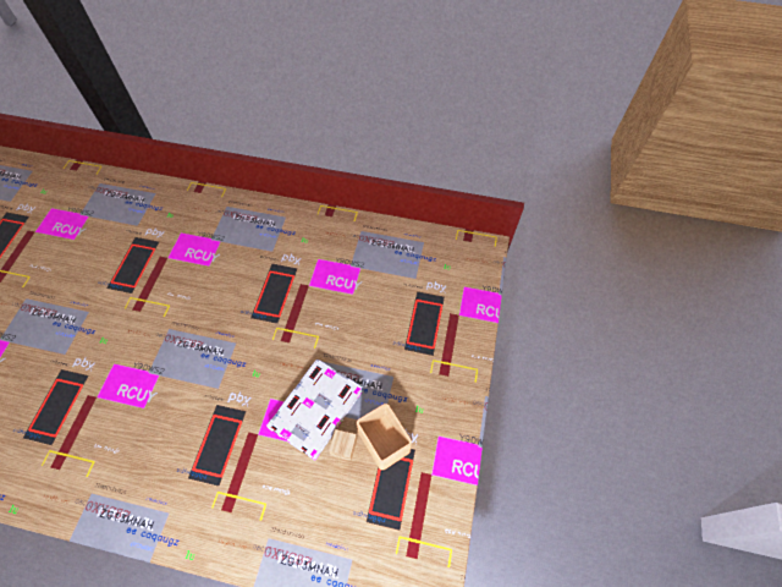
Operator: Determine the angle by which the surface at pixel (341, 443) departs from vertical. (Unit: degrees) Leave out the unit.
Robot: 90
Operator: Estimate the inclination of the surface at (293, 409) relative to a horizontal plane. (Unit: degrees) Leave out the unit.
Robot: 0
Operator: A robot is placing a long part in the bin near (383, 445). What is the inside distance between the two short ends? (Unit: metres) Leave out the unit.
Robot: 0.09
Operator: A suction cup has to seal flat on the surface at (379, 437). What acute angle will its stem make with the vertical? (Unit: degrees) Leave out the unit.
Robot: 0
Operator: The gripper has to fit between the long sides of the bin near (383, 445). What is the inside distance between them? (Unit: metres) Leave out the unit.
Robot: 0.07
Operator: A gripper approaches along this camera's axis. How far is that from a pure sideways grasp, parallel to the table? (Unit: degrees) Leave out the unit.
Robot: 61
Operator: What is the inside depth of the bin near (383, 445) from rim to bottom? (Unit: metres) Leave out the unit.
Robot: 0.07
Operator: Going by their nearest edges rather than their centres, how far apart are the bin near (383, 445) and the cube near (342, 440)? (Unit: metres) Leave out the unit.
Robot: 0.01
